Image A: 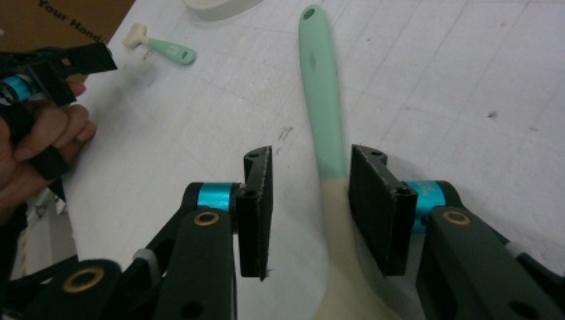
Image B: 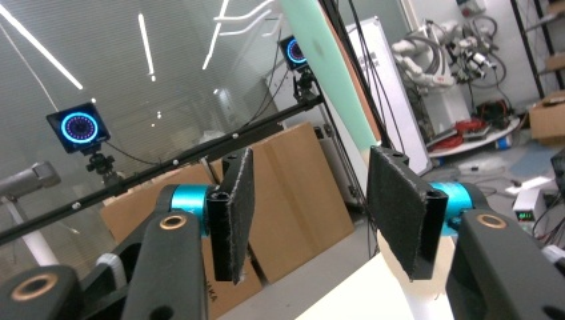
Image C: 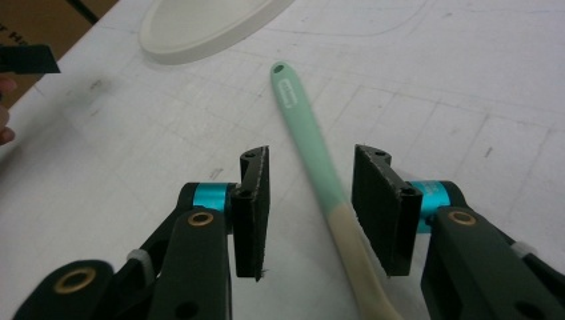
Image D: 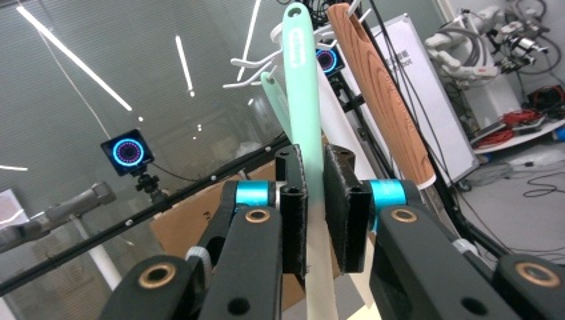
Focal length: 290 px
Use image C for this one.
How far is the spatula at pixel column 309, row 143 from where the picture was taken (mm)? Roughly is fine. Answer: About 142mm.
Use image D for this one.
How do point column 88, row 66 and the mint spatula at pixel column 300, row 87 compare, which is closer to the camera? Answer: Closer: the mint spatula at pixel column 300, row 87
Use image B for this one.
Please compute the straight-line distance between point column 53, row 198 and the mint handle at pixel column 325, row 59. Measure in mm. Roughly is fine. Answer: 2595mm or so.
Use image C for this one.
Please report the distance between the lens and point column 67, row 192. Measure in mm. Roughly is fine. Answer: The depth is 222mm.
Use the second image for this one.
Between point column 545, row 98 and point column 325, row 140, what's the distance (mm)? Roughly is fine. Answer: About 1781mm.
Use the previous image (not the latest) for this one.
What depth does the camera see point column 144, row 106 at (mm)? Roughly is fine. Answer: It's about 239mm away.
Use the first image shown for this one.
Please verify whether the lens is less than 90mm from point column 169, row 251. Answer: yes
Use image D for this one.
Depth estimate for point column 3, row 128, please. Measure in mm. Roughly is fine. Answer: Close to 2154mm.
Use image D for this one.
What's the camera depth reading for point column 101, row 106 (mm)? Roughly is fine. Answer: Somewhere near 2335mm.
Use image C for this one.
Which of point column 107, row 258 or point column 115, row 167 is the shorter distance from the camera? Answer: That would be point column 107, row 258.
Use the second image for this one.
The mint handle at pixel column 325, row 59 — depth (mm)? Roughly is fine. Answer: The mint handle at pixel column 325, row 59 sits about 188mm away.
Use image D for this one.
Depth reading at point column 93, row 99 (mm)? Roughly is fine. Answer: Approximately 2320mm.
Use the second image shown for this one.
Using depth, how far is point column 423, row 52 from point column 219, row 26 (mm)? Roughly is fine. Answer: Looks like 1892mm.
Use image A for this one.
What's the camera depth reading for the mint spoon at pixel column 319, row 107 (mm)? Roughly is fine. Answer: 134mm from the camera.
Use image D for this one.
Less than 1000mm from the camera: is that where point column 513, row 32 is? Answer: no
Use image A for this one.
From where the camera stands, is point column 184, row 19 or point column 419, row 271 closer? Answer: Point column 419, row 271, I think.
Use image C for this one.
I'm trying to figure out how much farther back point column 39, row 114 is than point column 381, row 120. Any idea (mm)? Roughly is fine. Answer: Point column 39, row 114 is farther by 206mm.
